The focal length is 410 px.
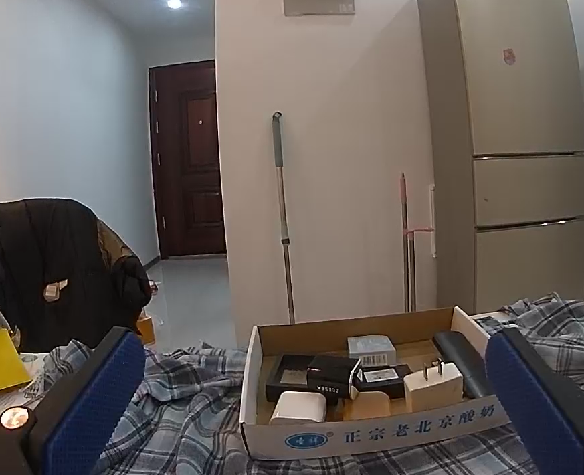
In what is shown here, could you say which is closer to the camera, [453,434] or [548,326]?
[453,434]

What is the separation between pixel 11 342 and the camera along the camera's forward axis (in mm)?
420

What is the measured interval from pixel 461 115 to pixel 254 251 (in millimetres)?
1027

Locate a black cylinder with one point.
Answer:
(461,355)

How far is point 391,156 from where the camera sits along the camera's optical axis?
5.691 feet

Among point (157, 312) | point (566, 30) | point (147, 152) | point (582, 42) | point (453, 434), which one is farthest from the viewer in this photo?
point (147, 152)

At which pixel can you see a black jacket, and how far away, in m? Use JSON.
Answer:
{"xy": [59, 271], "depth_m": 1.298}

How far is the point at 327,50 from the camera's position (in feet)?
5.49

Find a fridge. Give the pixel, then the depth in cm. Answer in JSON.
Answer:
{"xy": [511, 134], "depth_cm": 124.3}

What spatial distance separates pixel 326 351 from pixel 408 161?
1.44 metres

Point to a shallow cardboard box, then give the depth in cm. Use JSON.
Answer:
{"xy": [387, 430], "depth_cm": 28.2}

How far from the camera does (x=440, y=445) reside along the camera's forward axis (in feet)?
0.93

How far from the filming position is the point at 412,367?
40.2cm

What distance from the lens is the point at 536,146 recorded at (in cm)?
124.4

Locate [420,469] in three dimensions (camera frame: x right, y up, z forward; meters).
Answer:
(0.092, -0.174, 0.260)

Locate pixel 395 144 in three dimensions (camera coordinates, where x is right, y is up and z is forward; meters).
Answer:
(0.449, 0.406, 1.727)

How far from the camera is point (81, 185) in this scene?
9.079 feet

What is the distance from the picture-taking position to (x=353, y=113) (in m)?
1.71

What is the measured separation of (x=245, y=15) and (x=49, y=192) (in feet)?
5.47

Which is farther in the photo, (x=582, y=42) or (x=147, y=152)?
(x=147, y=152)

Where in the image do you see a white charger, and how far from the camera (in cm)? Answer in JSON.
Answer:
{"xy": [298, 407], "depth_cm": 32.1}

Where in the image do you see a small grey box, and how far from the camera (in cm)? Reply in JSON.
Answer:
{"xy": [370, 346], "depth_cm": 40.5}

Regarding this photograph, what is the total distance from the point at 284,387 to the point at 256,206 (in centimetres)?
144.4
